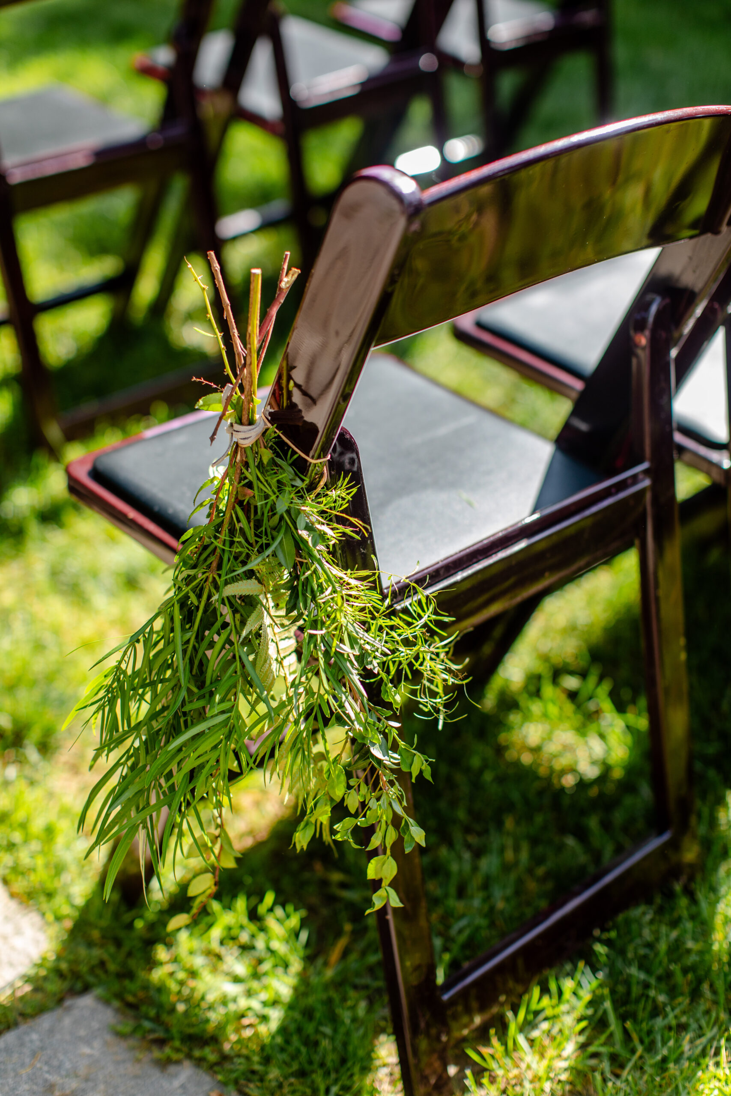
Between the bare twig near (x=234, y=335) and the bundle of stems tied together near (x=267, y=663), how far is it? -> 20 cm
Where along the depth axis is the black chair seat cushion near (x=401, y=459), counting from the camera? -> 120 cm
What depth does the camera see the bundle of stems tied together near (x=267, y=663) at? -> 93 cm
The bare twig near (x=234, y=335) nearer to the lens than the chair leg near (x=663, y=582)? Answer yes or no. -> Yes
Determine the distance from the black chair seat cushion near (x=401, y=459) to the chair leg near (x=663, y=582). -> 22 cm
